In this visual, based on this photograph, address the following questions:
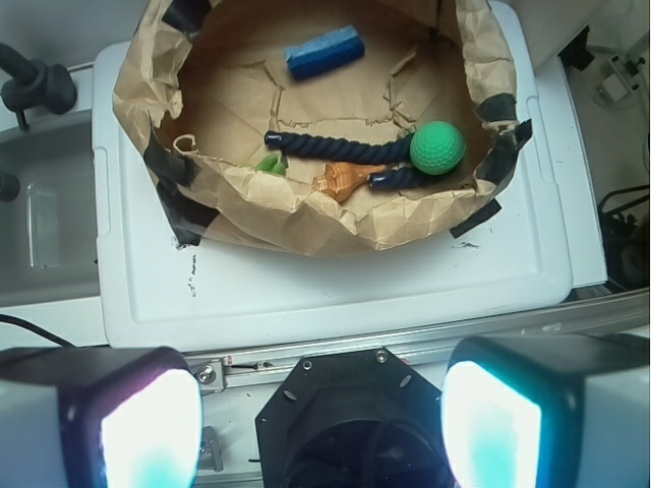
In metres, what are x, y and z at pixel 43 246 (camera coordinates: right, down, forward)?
(-0.267, -0.003, 0.319)

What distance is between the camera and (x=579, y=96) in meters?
0.294

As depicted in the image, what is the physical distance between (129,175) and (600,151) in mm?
441

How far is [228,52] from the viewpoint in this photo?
0.298 metres

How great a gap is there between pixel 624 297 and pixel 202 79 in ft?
1.422

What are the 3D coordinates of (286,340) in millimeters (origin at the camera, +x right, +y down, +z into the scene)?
(-20, 78, 286)

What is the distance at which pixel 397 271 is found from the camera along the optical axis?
287mm

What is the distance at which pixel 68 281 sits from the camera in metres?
0.311

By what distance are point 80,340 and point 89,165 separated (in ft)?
0.553

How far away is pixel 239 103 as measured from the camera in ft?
0.979

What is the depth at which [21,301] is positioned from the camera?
1.025 ft

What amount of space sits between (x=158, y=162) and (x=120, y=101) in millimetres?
69

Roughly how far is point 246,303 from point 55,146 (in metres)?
0.256

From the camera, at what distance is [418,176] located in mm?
276

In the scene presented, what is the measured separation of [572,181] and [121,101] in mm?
371

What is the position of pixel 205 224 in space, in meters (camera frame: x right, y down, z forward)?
(-0.074, -0.018, 0.240)

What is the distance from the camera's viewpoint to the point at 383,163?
28.4 cm

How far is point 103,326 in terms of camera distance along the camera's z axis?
29.9cm
